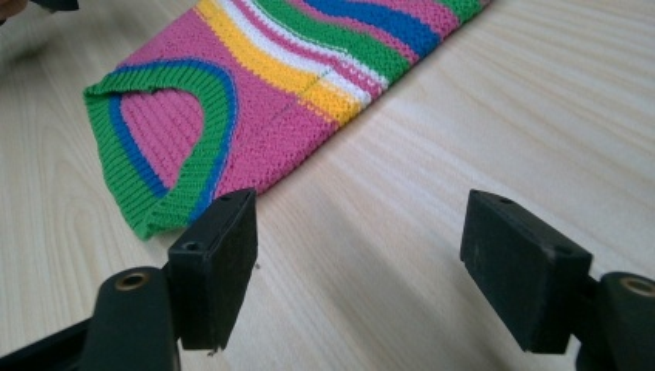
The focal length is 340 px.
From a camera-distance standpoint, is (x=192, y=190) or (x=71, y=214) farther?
(x=71, y=214)

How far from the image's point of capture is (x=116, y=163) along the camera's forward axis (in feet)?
0.61

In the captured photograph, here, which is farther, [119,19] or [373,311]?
[119,19]

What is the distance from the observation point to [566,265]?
0.203ft

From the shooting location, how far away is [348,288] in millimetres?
125

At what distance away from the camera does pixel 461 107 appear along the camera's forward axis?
0.15 metres

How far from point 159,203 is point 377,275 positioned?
0.11 metres

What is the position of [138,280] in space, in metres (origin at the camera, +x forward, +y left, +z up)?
(0.066, 0.037, -0.019)

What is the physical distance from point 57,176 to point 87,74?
9.2cm

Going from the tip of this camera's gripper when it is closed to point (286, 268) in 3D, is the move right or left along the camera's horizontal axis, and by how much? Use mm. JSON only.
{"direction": "left", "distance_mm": 25}

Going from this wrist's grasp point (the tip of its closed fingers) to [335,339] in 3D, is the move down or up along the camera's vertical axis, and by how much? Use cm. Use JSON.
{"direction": "down", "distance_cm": 4.8}

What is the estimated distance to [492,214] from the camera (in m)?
0.08

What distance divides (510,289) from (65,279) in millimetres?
197

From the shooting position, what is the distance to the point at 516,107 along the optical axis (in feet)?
0.46

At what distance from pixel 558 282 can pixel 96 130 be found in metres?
0.25

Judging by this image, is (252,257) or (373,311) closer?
(252,257)

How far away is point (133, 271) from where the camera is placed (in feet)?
0.22

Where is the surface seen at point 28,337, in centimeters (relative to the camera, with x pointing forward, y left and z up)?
(15.7, 14.0, -7.2)

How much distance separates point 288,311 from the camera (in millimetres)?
128

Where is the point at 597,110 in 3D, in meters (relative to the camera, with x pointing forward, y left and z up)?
(0.128, -0.104, 0.029)

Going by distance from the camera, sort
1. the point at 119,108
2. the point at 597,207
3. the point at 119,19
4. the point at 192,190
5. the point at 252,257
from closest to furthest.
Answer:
1. the point at 252,257
2. the point at 597,207
3. the point at 192,190
4. the point at 119,108
5. the point at 119,19

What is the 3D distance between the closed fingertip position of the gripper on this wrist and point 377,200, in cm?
2.8

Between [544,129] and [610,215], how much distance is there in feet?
0.13

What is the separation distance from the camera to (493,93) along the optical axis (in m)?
0.14

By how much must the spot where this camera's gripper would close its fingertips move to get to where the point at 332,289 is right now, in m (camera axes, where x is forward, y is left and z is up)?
(0.015, 0.007, -0.033)

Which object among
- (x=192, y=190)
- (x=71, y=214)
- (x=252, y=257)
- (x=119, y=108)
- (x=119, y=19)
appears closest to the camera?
(x=252, y=257)

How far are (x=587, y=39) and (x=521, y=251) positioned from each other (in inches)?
5.02
